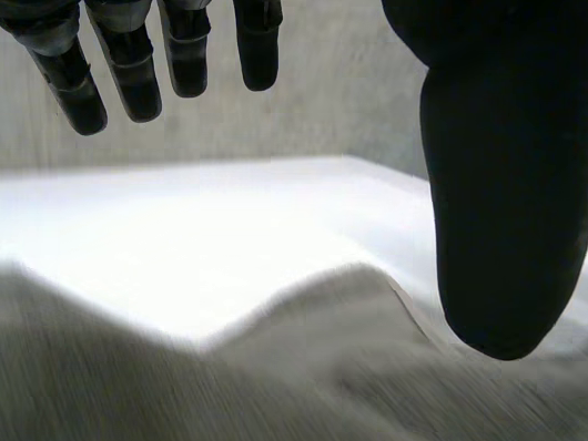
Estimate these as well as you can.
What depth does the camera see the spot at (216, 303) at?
38.4 centimetres
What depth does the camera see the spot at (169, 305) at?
36.9 centimetres
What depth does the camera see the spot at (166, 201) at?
61.8 centimetres
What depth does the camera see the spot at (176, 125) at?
77.8 centimetres
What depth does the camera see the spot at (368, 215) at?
65.5 centimetres
